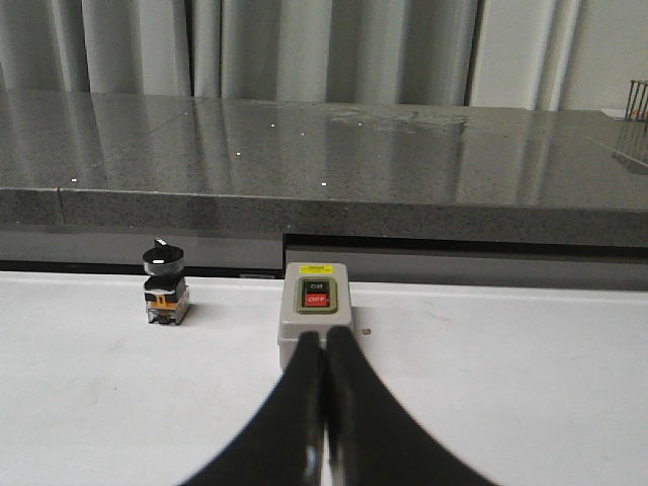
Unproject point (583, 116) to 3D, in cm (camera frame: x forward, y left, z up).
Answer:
(99.4, -52.0, 22.6)

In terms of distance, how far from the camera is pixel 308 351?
99mm

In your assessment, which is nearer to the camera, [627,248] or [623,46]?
[627,248]

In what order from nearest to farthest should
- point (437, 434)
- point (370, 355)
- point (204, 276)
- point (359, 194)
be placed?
point (437, 434)
point (370, 355)
point (359, 194)
point (204, 276)

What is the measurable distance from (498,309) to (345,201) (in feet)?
0.611

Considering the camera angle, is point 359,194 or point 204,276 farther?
point 204,276

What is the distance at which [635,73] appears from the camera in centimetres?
105.1

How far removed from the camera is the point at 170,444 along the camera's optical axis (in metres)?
0.333

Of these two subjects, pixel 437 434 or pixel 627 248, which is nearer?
pixel 437 434

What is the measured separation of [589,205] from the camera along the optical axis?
0.505 m

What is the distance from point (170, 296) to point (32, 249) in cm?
20.2

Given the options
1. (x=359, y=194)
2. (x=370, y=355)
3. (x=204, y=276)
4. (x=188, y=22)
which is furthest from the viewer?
(x=188, y=22)

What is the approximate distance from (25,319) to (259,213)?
233 mm

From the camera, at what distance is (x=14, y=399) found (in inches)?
14.33

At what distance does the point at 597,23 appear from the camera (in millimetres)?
1007

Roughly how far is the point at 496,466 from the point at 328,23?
2.877ft

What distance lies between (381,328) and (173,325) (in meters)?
0.190

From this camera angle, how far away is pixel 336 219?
50.1 centimetres

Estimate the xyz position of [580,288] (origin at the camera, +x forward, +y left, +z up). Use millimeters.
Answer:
(542, -280, -61)

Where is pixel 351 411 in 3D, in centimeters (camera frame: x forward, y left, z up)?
(7.9, -0.5, -2.8)

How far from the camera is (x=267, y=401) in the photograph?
8.2cm

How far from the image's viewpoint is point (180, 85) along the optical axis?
102.9 centimetres

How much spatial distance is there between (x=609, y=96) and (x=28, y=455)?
1.177 m
